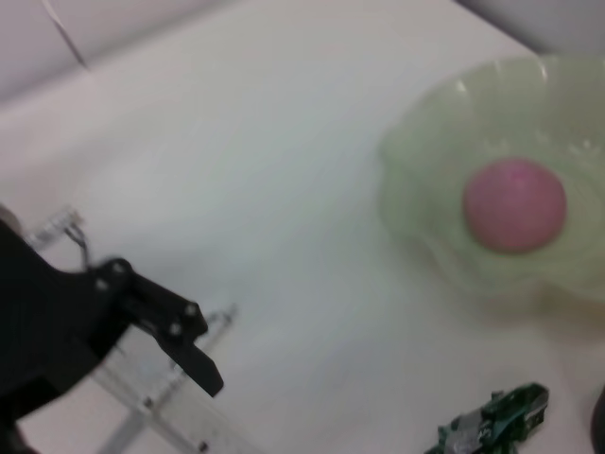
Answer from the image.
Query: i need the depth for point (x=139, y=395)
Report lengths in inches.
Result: It's about 14.9 in away.
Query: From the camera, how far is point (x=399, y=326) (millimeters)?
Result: The depth is 382 mm.
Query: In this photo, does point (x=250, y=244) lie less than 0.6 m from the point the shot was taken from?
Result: Yes
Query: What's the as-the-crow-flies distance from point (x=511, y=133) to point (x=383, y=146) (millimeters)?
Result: They're about 111 mm apart.
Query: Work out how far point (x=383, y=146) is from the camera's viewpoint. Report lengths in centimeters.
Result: I'd say 41.7 cm.
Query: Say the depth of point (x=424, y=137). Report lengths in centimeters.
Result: It's 43.6 cm away.
